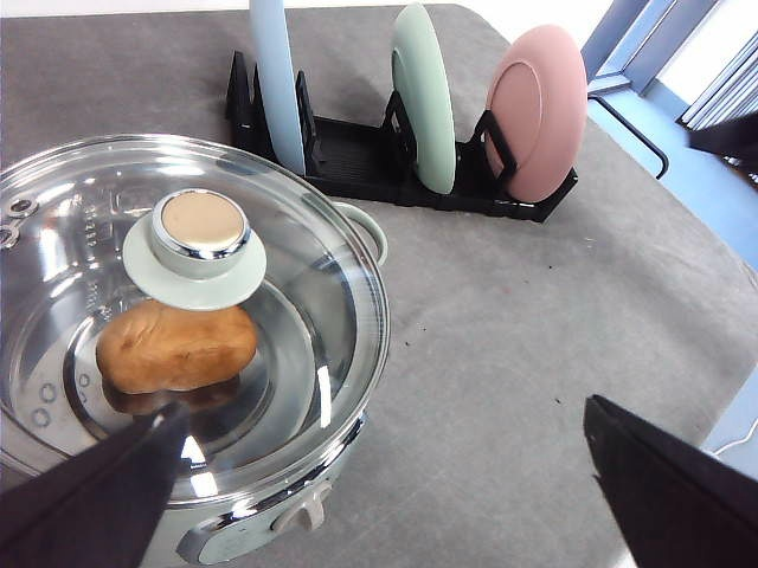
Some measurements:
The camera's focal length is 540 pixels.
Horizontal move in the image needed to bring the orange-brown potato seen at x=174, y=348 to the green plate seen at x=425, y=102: right.
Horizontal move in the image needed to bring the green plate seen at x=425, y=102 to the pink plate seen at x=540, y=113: right.
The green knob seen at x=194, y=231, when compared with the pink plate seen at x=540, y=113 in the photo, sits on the left.
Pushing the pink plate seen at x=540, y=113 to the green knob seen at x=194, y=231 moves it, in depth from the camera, closer
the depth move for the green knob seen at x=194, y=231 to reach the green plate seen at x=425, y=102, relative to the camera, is farther
